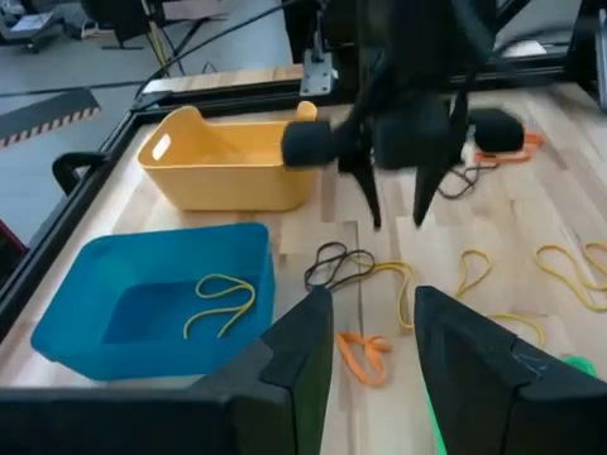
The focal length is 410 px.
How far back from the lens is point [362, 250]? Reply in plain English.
It's roughly 17.1 inches from the lens.
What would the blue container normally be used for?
It is normally used for holding and sorting small items.
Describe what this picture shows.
A robot gripper's view of a wooden table with a blue bin, a yellow-orange bin and scattered cords or bands in several colours, with another dark gripper blurred in front.
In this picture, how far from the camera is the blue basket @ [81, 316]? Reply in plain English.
15.4 inches, roughly.
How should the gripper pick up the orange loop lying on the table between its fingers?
Pinch the bunched part gently and lift.
